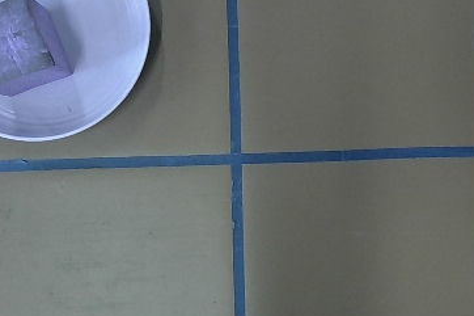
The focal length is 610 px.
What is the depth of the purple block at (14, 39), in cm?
48.8
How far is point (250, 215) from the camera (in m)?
0.553
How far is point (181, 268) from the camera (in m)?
0.549
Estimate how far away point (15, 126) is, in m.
0.531
